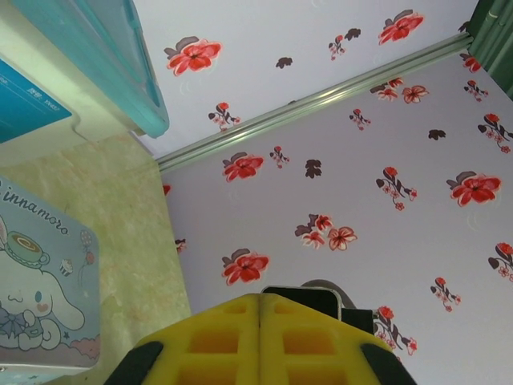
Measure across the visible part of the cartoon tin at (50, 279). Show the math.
Actual size ≈ 12.8 cm
Opposite edges: (50, 204), (50, 366)
Size in pixels = 366 - 204 = 162 px
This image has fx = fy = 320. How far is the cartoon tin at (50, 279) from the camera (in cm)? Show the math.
Depth = focal length · actual size / size in pixels = 320 · 12.8 / 162 = 25.3 cm
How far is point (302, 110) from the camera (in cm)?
89.1
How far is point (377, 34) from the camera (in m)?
0.781
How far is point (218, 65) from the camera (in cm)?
70.3
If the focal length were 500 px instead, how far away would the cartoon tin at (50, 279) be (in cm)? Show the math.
Depth = focal length · actual size / size in pixels = 500 · 12.8 / 162 = 39.5 cm
